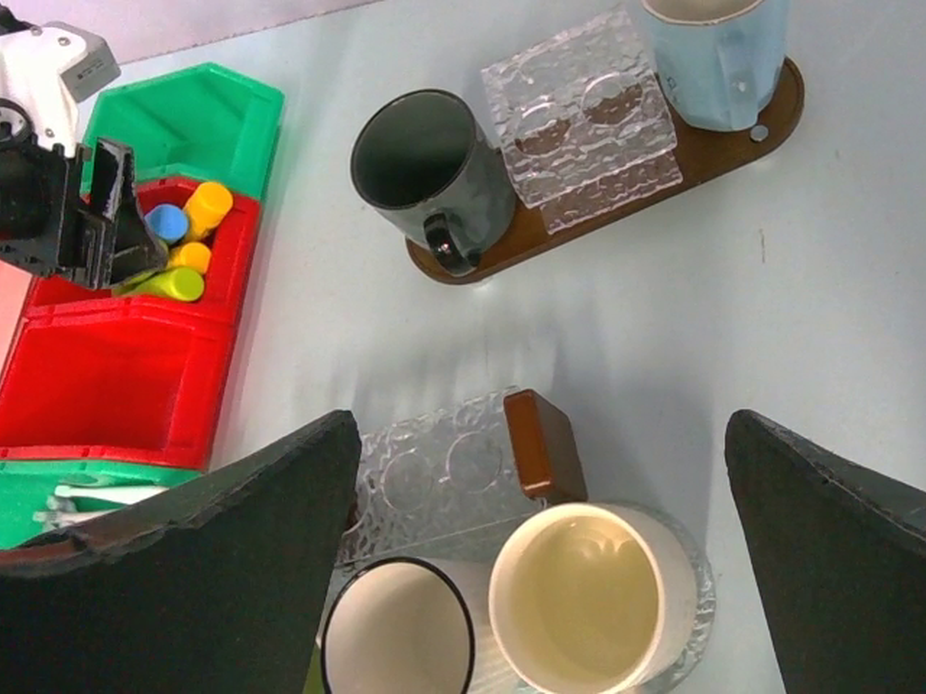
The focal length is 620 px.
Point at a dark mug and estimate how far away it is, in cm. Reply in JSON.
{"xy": [427, 172], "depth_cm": 45.8}
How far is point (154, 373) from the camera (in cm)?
56.6
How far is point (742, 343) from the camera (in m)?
0.398
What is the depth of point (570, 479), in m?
0.369
